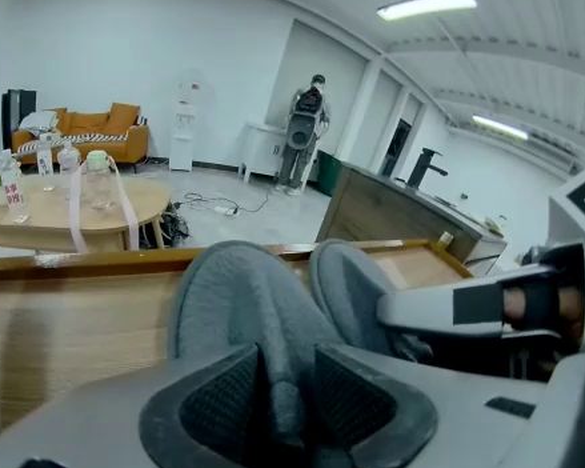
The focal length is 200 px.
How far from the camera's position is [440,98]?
126.87 inches

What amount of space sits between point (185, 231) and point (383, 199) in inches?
42.34

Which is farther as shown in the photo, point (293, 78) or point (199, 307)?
point (293, 78)

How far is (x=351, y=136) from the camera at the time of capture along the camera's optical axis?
134.27 inches

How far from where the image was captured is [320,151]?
317.5cm

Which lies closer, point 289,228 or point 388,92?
point 289,228

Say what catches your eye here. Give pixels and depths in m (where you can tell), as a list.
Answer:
- person [312,111]: 2.261 m
- orange sofa [93,130]

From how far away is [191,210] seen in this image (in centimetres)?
157.0

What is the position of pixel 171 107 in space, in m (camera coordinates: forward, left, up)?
(2.150, 1.546, 1.677)

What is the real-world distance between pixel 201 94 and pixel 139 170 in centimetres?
119.9

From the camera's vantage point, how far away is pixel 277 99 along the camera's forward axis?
2.697 meters

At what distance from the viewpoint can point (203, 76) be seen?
2.106 m

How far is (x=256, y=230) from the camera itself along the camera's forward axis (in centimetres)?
160.9

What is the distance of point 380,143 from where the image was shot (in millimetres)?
3856

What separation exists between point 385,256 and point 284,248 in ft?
0.552

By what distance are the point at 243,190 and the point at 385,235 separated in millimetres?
2080

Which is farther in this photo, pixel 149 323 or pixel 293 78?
pixel 293 78

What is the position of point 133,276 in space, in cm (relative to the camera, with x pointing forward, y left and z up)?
(11.9, 11.4, -2.9)
